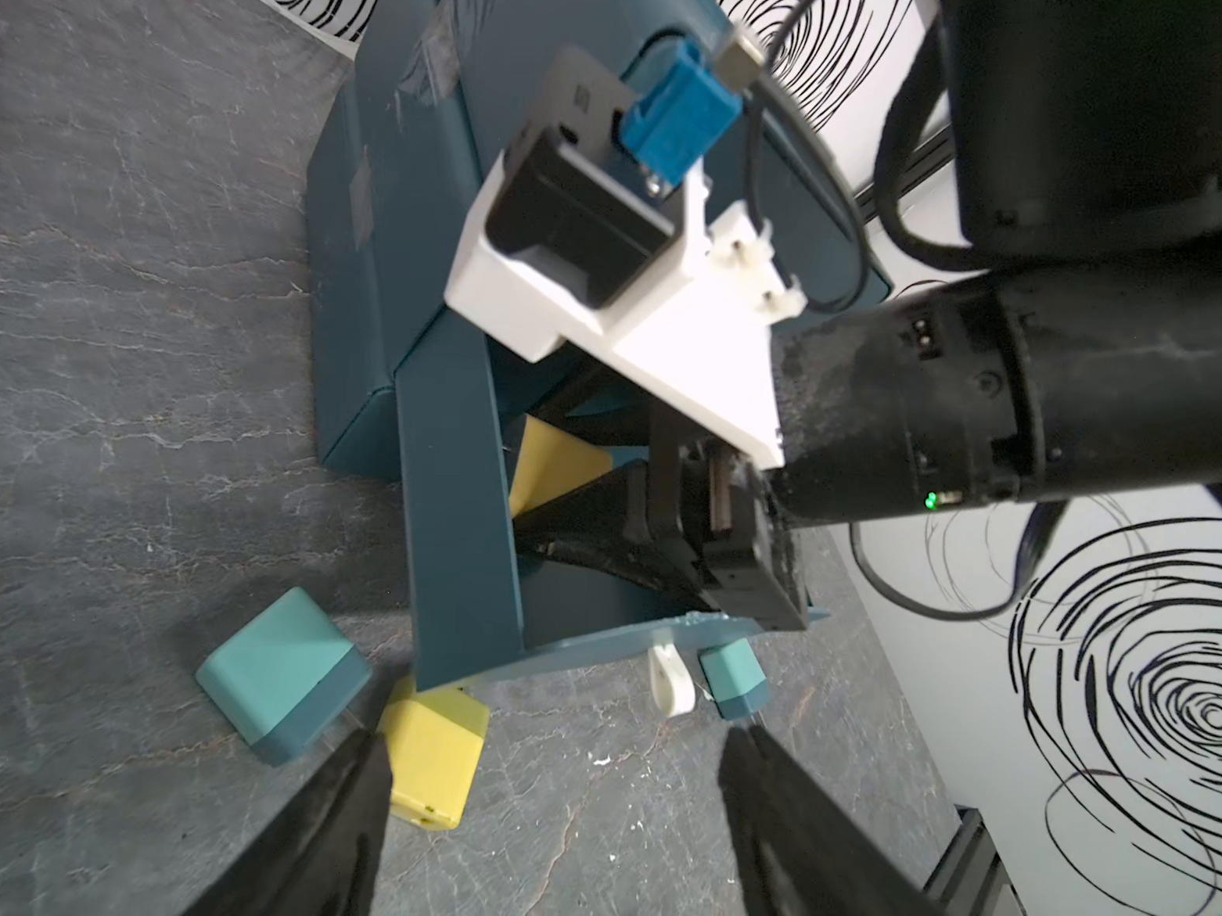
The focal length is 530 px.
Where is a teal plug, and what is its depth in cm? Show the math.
Pixel: (280, 677)
Edge pixels: (244, 627), (328, 726)
Apparent size = √((328 − 244)² + (726 − 627)²) = 130 px
Actual size ≈ 4.5 cm
Distance from the camera = focal length × actual size / apparent size = 530 × 4.5 / 130 = 18.3 cm
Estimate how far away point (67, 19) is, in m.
0.28
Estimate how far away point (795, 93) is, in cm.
64.3
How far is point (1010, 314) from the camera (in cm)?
11.7
